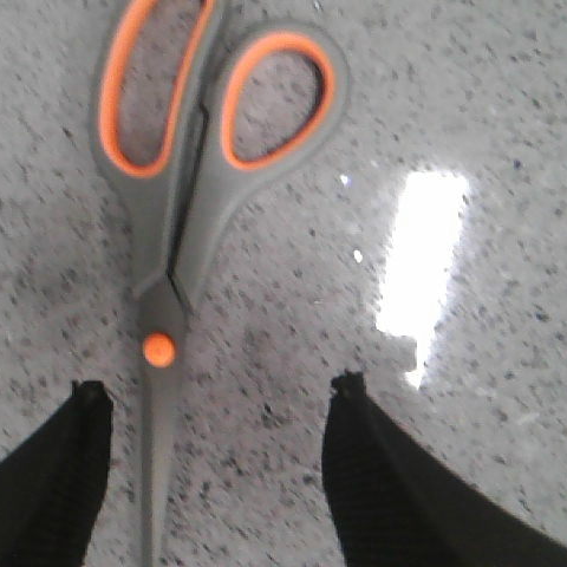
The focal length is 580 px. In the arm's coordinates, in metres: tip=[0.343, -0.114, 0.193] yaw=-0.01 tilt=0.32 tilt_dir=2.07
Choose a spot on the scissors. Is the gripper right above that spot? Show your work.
Scissors: pixel (181, 197)
Going straight down, the gripper lands at: (250, 340)
Error right in the image ≈ -0.024 m
Error up in the image ≈ 0.047 m
Image right, in the arm's axes = (cos(yaw), sin(yaw)) = (cos(-0.01), sin(-0.01)) = (1.000, -0.010)
Image up, in the arm's axes = (-sin(yaw), cos(yaw)) = (0.010, 1.000)
Move = error right × image right + error up × image up = -0.024 × (1.000, -0.010) + 0.047 × (0.010, 1.000) = (-0.024, 0.047) m
Target = tip + move = (0.343, -0.114) + (-0.024, 0.047) = (0.319, -0.067) m
Distance to move = √((-0.024)² + 0.047²) = 0.053 m
Lined up (within 0.02 m)? 0.053 ≥ 0.02, so no
